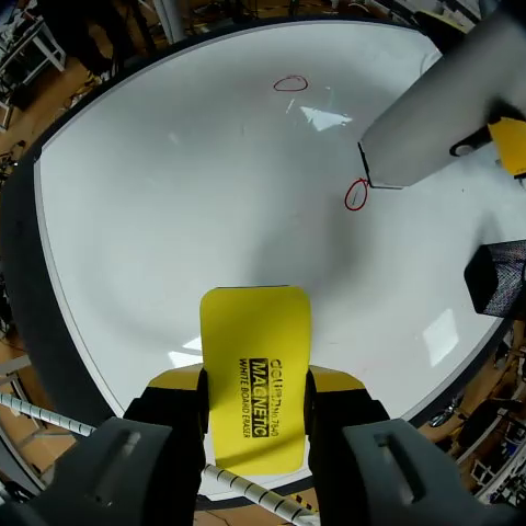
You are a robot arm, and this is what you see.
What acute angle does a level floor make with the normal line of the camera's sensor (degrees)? 87°
